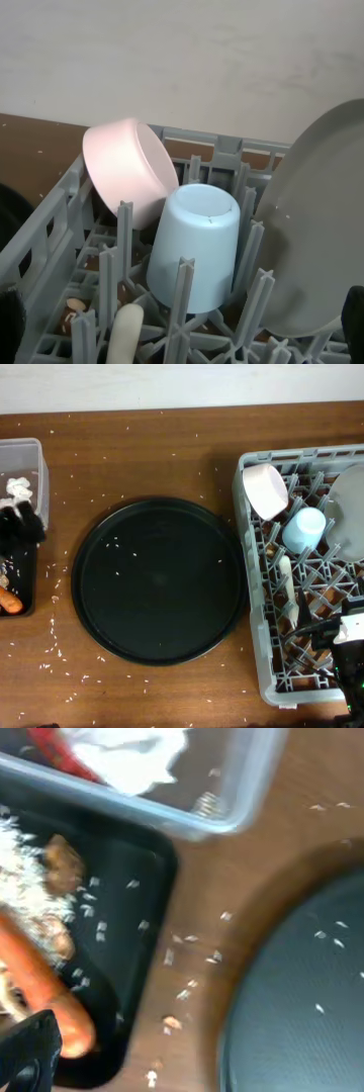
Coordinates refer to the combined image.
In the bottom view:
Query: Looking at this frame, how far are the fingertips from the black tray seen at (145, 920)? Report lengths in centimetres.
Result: ~18.5 cm.
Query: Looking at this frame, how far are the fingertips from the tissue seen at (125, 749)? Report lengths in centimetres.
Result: ~22.0 cm.
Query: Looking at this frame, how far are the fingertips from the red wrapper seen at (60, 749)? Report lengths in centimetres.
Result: ~24.6 cm.
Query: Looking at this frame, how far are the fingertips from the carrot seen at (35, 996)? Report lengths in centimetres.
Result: ~18.7 cm.
